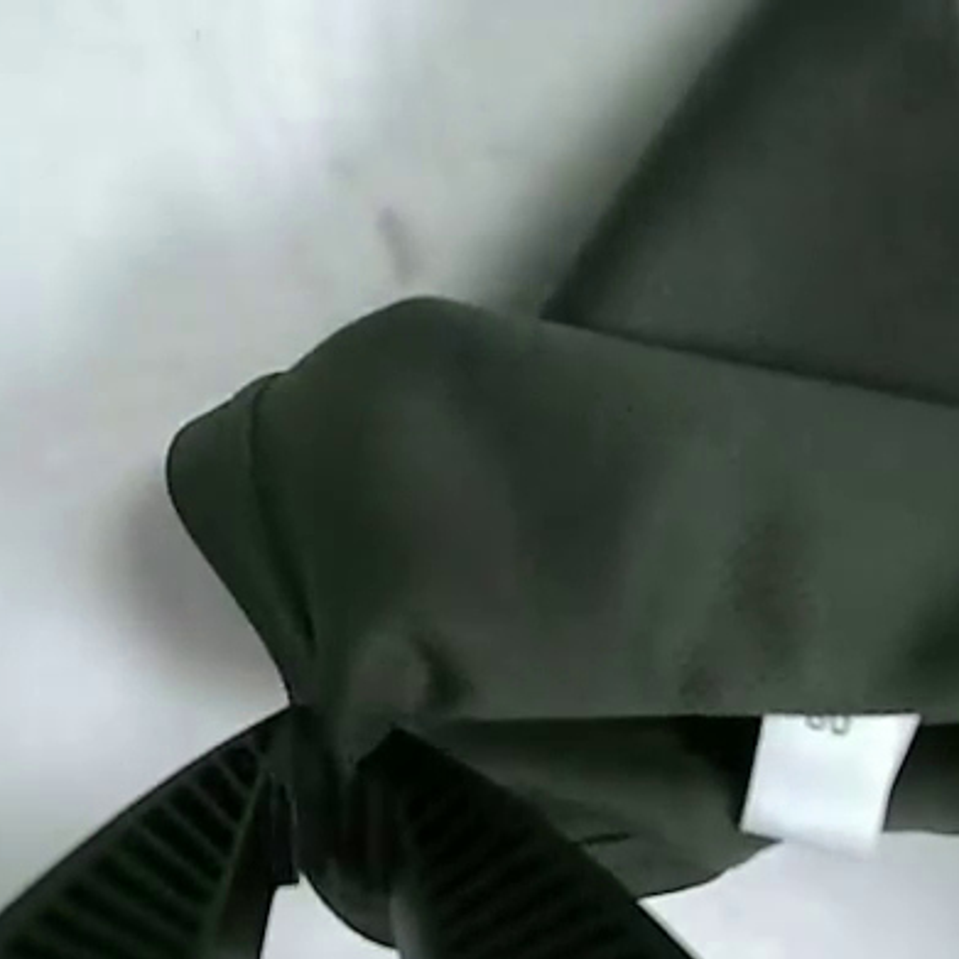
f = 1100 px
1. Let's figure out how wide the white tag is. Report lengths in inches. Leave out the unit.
0.8
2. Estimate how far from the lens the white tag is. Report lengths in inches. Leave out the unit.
6.5
